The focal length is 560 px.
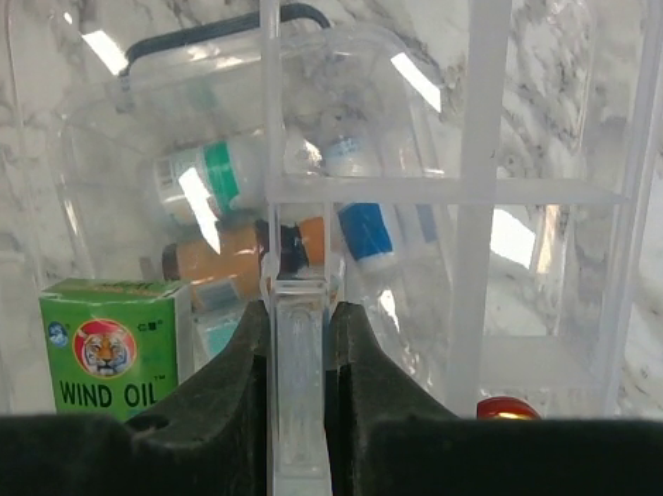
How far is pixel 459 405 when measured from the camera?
0.526ft

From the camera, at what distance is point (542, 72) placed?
14.40 inches

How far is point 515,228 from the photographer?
0.361 metres

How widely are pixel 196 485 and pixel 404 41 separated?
1.158 feet

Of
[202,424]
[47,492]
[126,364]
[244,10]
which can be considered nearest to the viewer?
[47,492]

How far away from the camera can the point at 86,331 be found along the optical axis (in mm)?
132

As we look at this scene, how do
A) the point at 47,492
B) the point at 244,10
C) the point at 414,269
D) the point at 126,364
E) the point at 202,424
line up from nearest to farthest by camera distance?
the point at 47,492 < the point at 202,424 < the point at 126,364 < the point at 414,269 < the point at 244,10

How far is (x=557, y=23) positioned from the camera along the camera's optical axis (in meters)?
0.365

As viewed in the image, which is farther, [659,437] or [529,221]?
[529,221]

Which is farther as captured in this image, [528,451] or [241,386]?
[241,386]

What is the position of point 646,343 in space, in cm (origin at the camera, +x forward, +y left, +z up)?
(37.7, -21.6, -6.5)

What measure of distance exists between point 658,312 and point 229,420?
386mm

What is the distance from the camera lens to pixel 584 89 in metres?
0.365

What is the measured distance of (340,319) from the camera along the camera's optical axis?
0.414ft

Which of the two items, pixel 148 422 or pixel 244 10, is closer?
pixel 148 422

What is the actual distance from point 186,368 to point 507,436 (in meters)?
0.126

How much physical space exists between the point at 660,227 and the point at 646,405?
0.122 metres

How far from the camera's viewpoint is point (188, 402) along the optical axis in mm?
81

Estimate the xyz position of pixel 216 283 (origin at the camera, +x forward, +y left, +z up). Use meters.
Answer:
(0.325, 0.067, -0.021)

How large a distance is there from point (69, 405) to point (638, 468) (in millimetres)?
137

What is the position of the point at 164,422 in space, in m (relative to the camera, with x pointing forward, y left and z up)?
(0.072, 0.022, -0.023)

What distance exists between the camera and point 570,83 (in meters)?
0.367

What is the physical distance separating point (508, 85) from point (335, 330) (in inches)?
11.80
